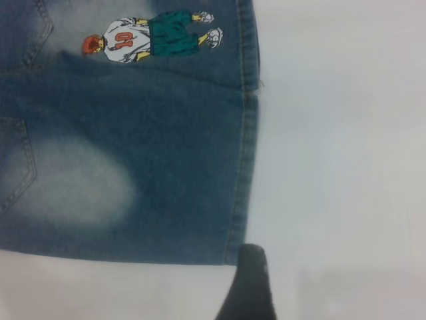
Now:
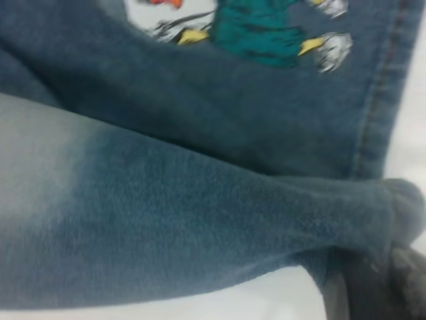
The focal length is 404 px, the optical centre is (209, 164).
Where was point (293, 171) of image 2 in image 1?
[222, 97]
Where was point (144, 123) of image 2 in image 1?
[136, 104]
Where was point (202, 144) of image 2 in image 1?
[169, 102]
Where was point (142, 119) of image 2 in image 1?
[134, 102]
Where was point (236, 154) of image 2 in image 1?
[189, 100]
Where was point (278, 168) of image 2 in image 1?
[213, 99]
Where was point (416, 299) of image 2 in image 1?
on the gripper
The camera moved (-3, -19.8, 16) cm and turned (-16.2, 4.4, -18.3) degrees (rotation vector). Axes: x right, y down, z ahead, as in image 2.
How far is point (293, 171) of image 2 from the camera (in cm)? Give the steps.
Same point in image 1: (222, 97)
Lens distortion: small
With the camera's turn undone = (222, 97) rotated by (16.2, -4.4, 18.3) degrees = (233, -24)
Parallax in y = -24 - 171 = -195 px
Pixels from centre = -24 - 164 = -188 px
Depth = (focal length * move down - pixels from centre * move ahead) / parallax = (404 * (-19.8) - (-188) * 16) / (-195) = (-7999.2 - (-3008)) / (-195) = -4991.2 / (-195) = 25.6 cm
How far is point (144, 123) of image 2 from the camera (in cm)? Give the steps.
Same point in image 1: (136, 104)
Lens distortion: small
With the camera's turn undone = (136, 104) rotated by (16.2, -4.4, 18.3) degrees = (140, -50)
Parallax in y = -50 - 123 = -173 px
Pixels from centre = -50 - 164 = -214 px
Depth = (focal length * move down - pixels from centre * move ahead) / parallax = (404 * (-19.8) - (-214) * 16) / (-173) = (-7999.2 - (-3424)) / (-173) = -4575.2 / (-173) = 26.4 cm
